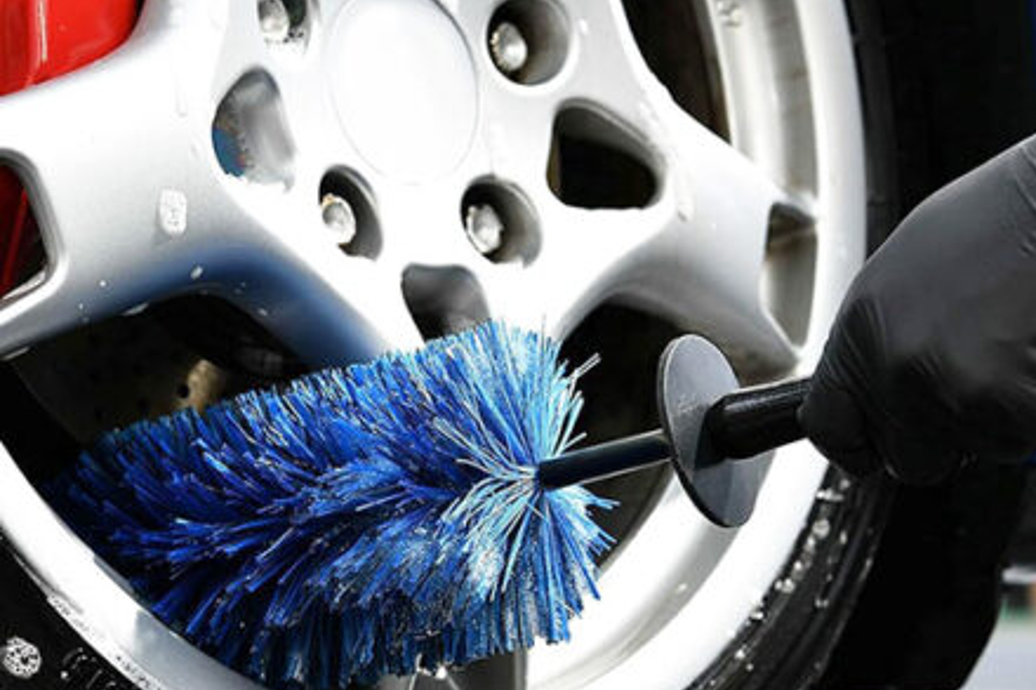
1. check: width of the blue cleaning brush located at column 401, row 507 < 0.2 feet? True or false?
false
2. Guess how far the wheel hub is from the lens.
4 feet
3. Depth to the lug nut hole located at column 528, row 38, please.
4 feet
